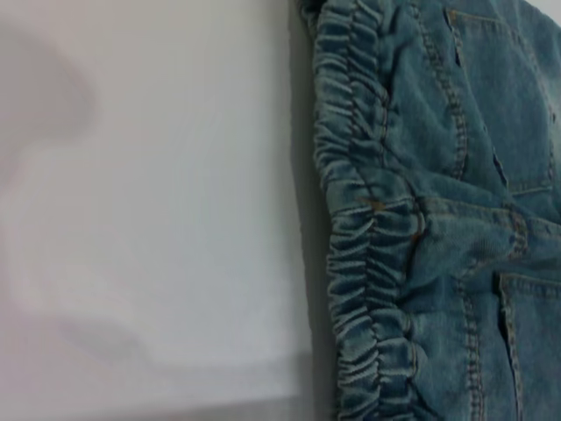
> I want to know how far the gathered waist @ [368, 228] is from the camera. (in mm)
Around 293 millimetres
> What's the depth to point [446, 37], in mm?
Around 405 millimetres
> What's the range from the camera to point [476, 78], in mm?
Around 434 millimetres
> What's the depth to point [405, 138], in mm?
Around 342 millimetres
